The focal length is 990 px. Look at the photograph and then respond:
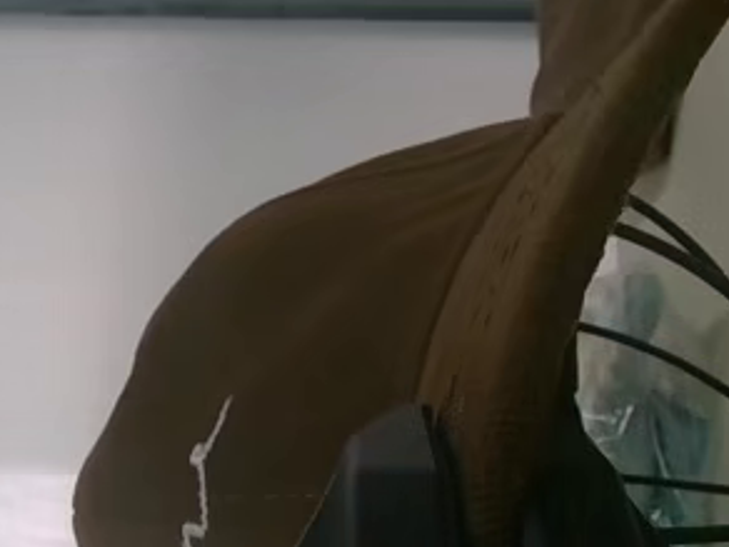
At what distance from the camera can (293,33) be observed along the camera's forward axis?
90.4 centimetres

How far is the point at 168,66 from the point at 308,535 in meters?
0.868

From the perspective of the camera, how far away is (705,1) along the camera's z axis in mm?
90

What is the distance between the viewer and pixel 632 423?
0.441 meters

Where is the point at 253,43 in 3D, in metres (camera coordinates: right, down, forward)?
(-0.099, -0.204, 0.902)

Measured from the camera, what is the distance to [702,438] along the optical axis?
43.2 cm

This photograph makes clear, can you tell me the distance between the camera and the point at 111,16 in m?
0.913

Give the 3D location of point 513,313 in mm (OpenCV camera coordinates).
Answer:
(12, 3, 80)

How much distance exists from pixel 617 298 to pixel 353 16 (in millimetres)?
537

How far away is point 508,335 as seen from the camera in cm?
7.9

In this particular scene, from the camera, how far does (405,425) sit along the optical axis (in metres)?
0.083

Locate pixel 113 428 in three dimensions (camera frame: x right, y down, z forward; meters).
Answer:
(-0.048, 0.030, 0.186)

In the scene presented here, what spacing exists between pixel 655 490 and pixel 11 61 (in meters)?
0.708

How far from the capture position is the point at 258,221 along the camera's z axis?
0.604 ft

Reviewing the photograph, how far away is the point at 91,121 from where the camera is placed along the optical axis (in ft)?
2.895
